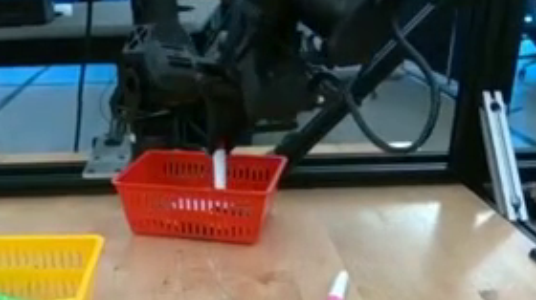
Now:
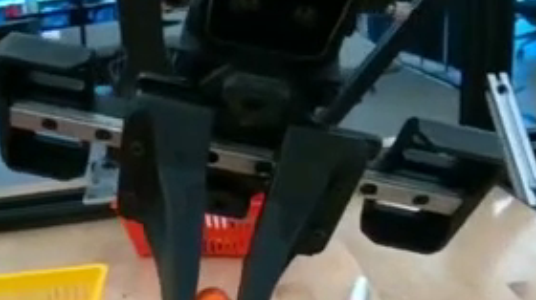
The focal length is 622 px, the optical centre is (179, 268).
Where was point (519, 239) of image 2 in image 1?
[495, 251]
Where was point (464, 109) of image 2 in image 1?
[457, 123]
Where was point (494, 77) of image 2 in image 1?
[489, 94]
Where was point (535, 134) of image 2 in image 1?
[522, 154]
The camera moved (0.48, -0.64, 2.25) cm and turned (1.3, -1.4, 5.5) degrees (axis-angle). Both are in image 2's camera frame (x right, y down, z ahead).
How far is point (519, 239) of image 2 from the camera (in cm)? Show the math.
In image 1: (495, 251)
Lens distortion: small
Without the rotation = (495, 251) rotated by (-1.3, 1.4, -5.5) degrees = (512, 234)
Parallax in x = 512 - 519 = -7 px, too small to triangulate
Depth ≈ 53.4 cm
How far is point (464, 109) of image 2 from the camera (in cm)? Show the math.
In image 1: (457, 123)
Lens distortion: small
Without the rotation = (457, 123) rotated by (-1.3, 1.4, -5.5) degrees = (459, 109)
Parallax in x = 459 - 464 = -5 px, too small to triangulate
Depth ≈ 67.7 cm
